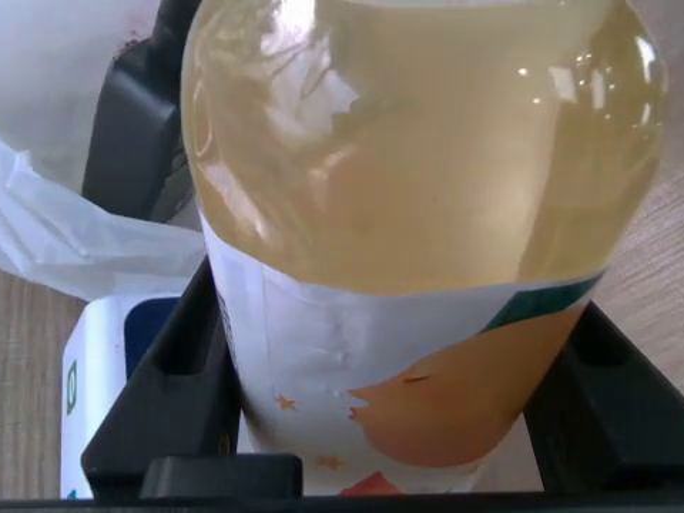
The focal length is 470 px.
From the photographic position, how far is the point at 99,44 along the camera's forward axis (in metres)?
0.26

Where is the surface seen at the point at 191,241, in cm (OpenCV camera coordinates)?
(-6.1, -0.6, 18.5)

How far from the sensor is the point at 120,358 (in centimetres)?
15.1

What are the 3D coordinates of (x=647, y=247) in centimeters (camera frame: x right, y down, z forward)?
(20.2, -0.6, 31.3)

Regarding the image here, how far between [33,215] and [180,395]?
0.13m

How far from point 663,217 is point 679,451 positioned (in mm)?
288

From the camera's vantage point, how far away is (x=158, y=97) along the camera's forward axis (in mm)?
186

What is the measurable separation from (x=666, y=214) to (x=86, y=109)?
0.36 m

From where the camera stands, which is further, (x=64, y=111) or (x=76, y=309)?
(x=64, y=111)

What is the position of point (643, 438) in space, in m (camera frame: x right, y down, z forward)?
(0.046, 0.028, 0.072)

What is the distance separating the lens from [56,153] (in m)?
0.24

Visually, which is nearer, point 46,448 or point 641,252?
point 46,448

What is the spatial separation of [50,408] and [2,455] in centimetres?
2.1

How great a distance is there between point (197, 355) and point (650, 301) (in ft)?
1.05

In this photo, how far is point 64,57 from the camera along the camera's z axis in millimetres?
250

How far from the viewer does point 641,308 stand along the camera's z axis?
1.033ft

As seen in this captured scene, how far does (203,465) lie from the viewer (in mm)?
65

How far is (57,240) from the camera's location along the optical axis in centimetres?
16.7

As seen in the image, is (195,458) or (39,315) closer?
(195,458)

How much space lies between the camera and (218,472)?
6.4cm

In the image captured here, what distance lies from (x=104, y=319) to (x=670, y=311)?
326 millimetres

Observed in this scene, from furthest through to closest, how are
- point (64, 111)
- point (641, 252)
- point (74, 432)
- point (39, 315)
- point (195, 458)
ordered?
point (641, 252) → point (64, 111) → point (39, 315) → point (74, 432) → point (195, 458)

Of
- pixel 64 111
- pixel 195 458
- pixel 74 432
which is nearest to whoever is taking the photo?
pixel 195 458
